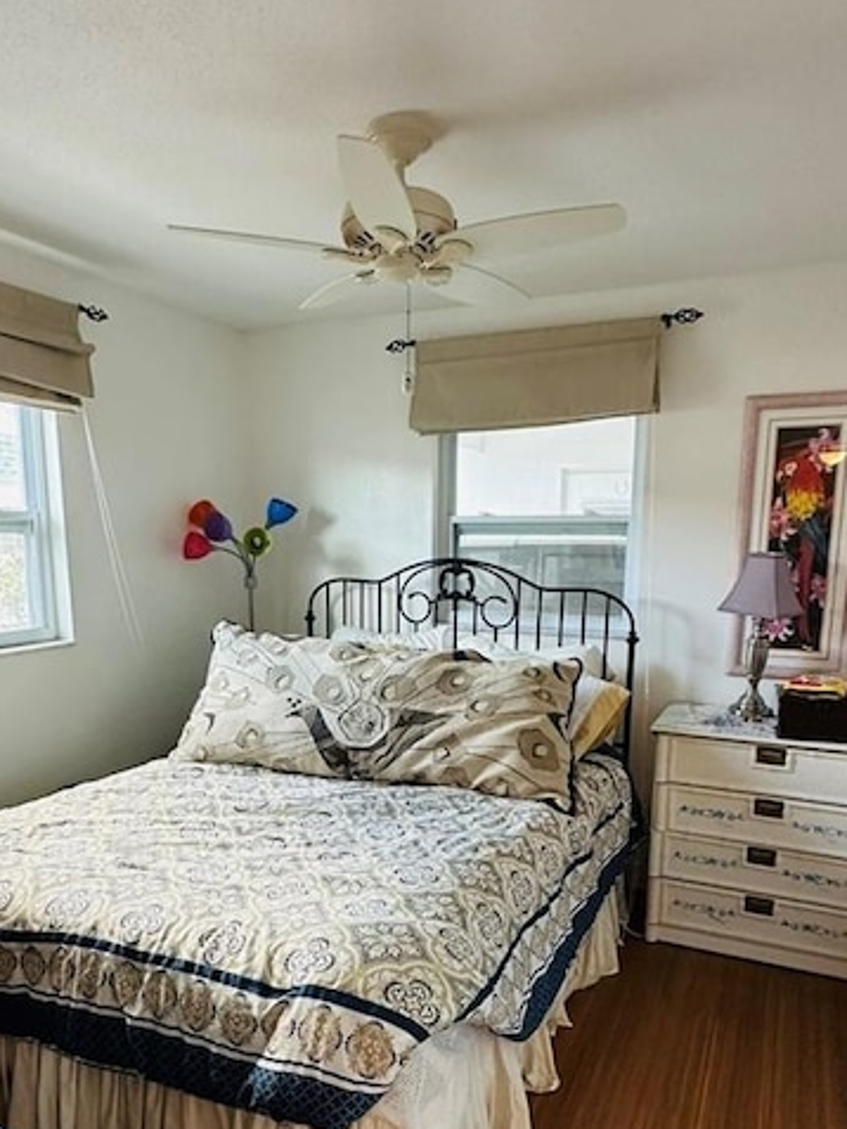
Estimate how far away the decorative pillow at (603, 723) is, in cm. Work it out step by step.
Edge pixels: (596, 677), (577, 761)
True size ~ 29.5 cm
Apparent size = sqrt((596 - 577)**2 + (761 - 677)**2) = 86 px
Focal length ~ 830 px
Distance from the camera = focal length * true size / apparent size = 830 * 29.5 / 86 = 284.7 cm
